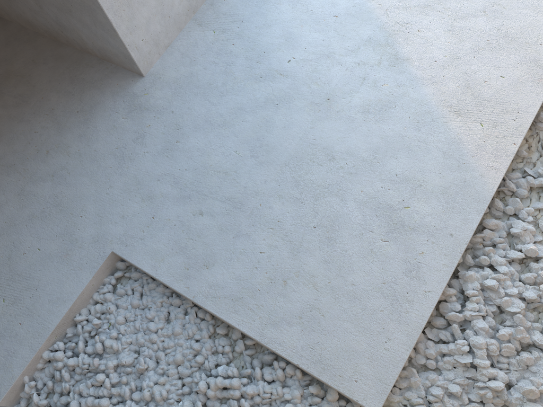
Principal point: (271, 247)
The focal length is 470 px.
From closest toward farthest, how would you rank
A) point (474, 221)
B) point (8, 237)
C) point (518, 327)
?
point (518, 327) < point (474, 221) < point (8, 237)

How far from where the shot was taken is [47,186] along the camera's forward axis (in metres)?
2.10

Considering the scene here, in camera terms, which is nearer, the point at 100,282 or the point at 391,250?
the point at 391,250

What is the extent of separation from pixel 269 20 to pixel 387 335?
1.58 metres

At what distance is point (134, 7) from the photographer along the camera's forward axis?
79.5 inches

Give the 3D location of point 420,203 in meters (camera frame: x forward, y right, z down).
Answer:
(1.74, 0.55, -0.17)

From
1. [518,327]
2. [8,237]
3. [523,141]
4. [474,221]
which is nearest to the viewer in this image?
[518,327]

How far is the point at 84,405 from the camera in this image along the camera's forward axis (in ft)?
5.69

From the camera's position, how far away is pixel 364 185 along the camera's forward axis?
1807 mm

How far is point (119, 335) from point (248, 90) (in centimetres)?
119

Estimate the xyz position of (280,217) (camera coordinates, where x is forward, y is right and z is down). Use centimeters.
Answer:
(182, 3, -12)

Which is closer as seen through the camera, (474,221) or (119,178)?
(474,221)

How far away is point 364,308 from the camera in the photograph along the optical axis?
1628mm

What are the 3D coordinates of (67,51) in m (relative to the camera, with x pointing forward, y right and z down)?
(2.42, -1.05, -1.01)

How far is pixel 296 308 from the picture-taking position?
1673mm

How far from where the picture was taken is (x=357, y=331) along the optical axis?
5.26 ft

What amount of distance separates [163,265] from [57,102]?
1096mm

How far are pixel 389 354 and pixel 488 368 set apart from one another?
0.32 m

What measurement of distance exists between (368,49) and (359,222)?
84cm

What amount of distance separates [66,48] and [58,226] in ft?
3.43

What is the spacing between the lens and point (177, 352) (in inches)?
69.7

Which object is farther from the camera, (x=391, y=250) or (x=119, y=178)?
(x=119, y=178)

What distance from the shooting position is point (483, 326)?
157 cm
